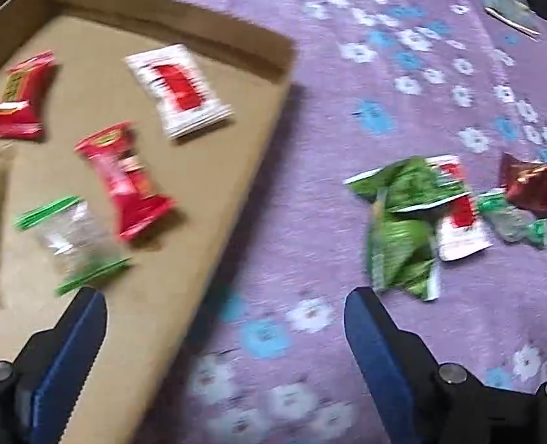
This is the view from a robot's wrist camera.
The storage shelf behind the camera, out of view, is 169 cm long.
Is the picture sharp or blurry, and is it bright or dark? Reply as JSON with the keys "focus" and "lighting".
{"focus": "blurry", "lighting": "bright"}

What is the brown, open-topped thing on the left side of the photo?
A cardboard box or tray

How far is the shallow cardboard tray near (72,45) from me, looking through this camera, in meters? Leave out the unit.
0.231

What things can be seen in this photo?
A cardboard box, several small wrapped packets, a flowered cloth and two dark gripper fingers are in view.

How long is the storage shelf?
169 cm

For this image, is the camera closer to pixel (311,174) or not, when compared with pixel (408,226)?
Nope

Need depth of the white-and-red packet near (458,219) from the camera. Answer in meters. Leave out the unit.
0.214

